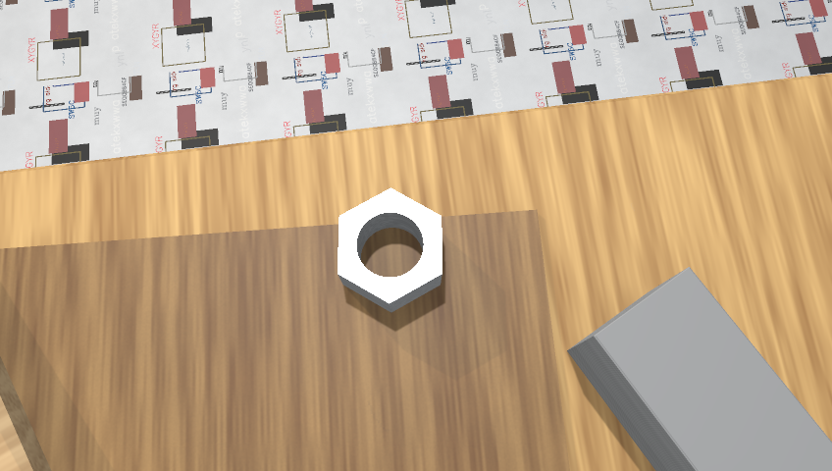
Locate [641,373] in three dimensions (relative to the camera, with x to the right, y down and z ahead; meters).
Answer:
(0.061, 0.037, 0.192)

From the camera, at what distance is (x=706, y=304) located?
7.76 inches

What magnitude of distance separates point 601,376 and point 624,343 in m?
0.021

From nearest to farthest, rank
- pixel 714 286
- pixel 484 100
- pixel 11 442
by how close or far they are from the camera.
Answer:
pixel 11 442 → pixel 714 286 → pixel 484 100

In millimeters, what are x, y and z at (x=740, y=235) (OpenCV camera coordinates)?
(110, 0, 241)

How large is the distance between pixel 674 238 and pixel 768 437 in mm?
75

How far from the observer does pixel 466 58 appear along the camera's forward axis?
3.170 ft

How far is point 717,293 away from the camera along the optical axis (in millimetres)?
236

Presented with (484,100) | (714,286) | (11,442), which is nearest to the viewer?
(11,442)

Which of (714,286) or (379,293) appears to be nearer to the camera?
(379,293)

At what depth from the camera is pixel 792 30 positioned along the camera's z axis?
97.6 cm

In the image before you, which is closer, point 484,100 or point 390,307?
point 390,307

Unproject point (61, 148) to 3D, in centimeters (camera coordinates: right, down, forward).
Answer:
(-46.4, -11.4, 93.3)

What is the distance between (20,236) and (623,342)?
0.653ft

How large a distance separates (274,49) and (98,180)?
76.5 cm

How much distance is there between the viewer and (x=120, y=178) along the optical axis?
24.8 centimetres

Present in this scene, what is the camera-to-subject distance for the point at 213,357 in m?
0.229

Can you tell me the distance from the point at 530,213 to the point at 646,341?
0.064 m

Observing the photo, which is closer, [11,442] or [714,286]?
[11,442]

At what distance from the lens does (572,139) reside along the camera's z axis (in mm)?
251

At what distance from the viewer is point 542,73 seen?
96.0cm

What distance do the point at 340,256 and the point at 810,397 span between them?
0.156m

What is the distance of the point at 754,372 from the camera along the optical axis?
0.631 ft
